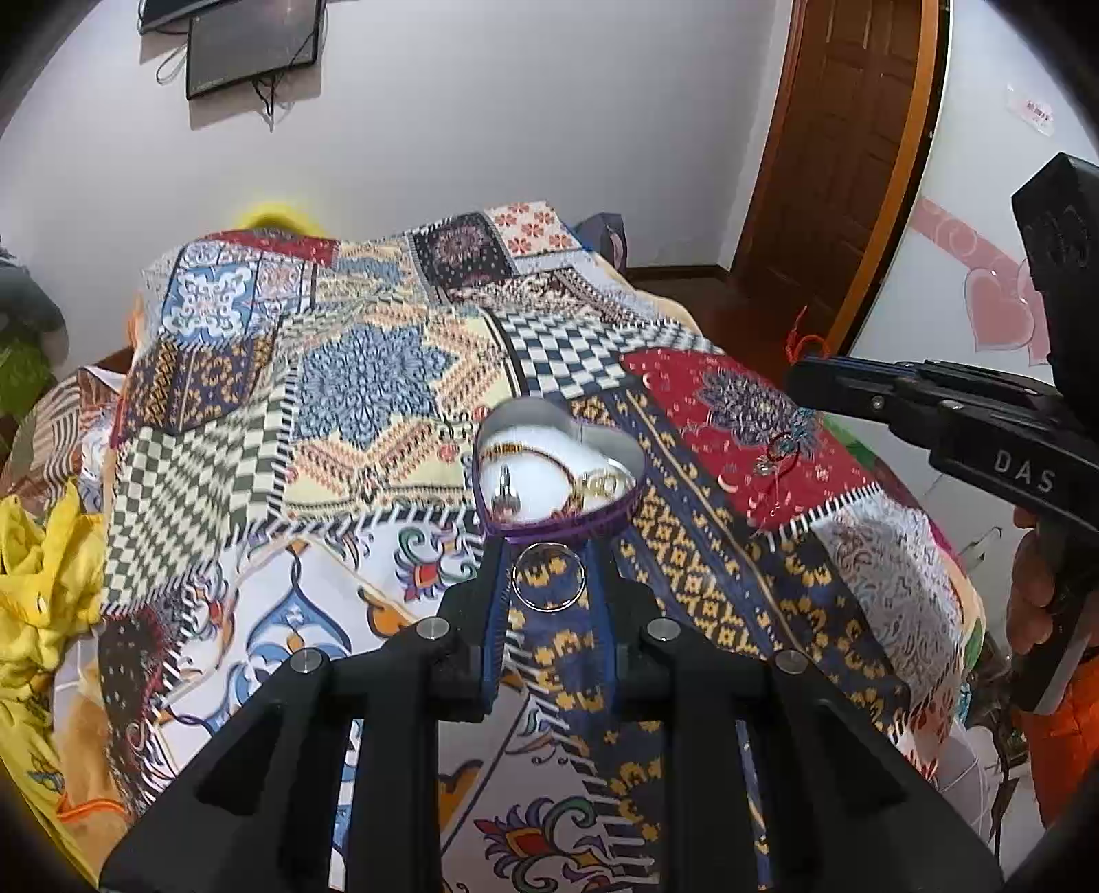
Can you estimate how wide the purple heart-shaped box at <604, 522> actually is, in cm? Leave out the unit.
9.5
